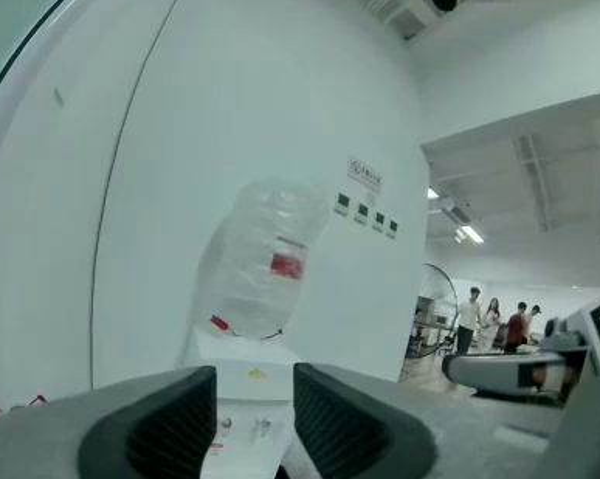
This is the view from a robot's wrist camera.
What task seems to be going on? Possibly approaching a water dispenser
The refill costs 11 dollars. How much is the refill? 11 dollars
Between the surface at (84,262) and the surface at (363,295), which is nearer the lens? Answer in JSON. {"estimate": "surface at (84,262)"}
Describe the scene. A gripper with black ribbed fingers faces a white water dispenser topped with a large clear bottle, next to a white wall. Four switches and a sign are on the wall. To the right, several people stand in a bright indoor space near a large round fan.
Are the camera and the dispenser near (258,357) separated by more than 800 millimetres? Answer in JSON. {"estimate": false}
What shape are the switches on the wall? Square
